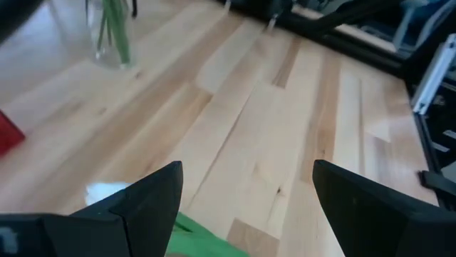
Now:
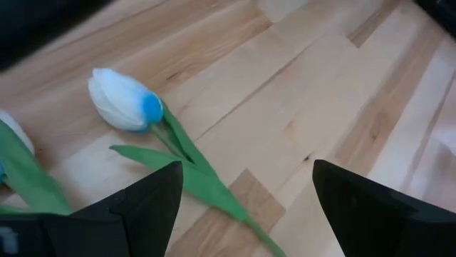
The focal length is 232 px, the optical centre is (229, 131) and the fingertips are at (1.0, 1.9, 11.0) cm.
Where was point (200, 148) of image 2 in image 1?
[192, 217]
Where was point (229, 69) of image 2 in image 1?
[191, 144]
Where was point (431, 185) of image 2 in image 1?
[380, 172]
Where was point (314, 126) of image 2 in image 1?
[274, 162]
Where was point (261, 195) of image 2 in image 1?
[254, 235]
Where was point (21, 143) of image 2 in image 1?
out of view
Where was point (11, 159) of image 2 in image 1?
out of view
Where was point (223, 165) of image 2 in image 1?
[215, 223]
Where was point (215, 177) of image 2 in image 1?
[212, 236]
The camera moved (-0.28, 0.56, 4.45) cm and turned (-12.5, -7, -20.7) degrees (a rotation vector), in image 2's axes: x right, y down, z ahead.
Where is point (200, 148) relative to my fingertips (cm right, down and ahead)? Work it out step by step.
Same point in image 1: (192, 217)
Lens distortion: small
Without the rotation = (192, 217) rotated by (12.5, 7, 20.7) degrees = (204, 151)
Parallax in x = 204 - 200 = 4 px, too small to triangulate
Depth ≈ 18.0 cm
Right of the camera = (x - centre x) · depth / focal length = (200 - 229) · 18.0 / 232 = -2.2 cm
Down from the camera = (y - centre y) · depth / focal length = (148 - 131) · 18.0 / 232 = 1.3 cm
From the fingertips = (right, down, depth) - fingertips = (-2.2, 1.3, 18.0) - (1.0, 1.9, 11.0) = (-3.2, -0.6, 7.0) cm
Between the fingers? no
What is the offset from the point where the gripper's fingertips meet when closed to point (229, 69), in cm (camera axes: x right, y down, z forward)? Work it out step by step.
Same point in image 1: (191, 144)
Lens distortion: small
Without the rotation = (191, 144) rotated by (12.5, 7, 20.7) degrees = (226, 85)
Parallax in y = 85 - 69 = 16 px
Pixels from centre = 85 - 131 = -46 px
Depth = (focal length · move down - pixels from centre · move ahead) / parallax = (232 · 0.56 - (-46) · 4.45) / 16 = (129.92 - (-204.7)) / 16 = 334.62 / 16 = 20.9 cm
Right of the camera = (x - centre x) · depth / focal length = (229 - 229) · 20.9 / 232 = 0.0 cm
Down from the camera = (y - centre y) · depth / focal length = (69 - 131) · 20.9 / 232 = -5.6 cm
From the fingertips = (right, down, depth) - fingertips = (0.0, -5.6, 20.9) - (1.0, 1.9, 11.0) = (-1.0, -7.5, 9.9) cm
Between the fingers? no
